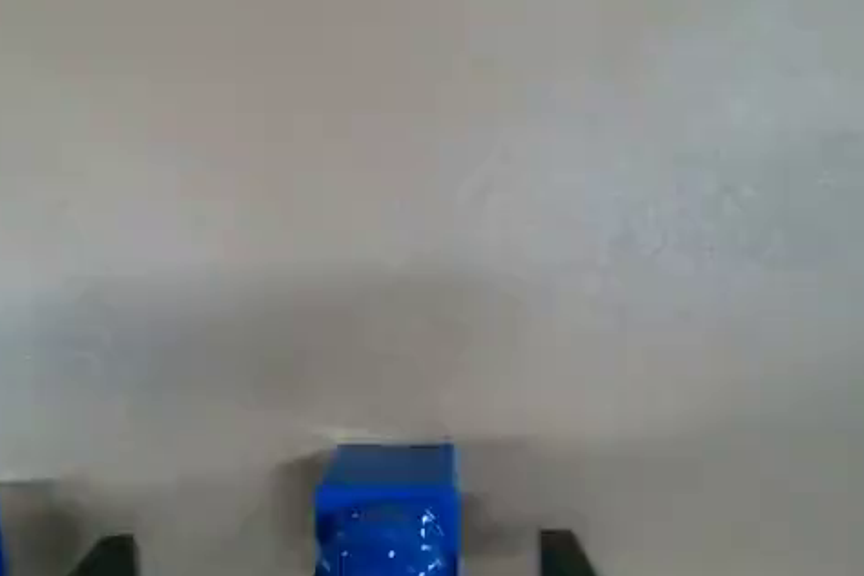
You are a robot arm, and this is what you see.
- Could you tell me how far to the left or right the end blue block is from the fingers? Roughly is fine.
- 0.01m to the right
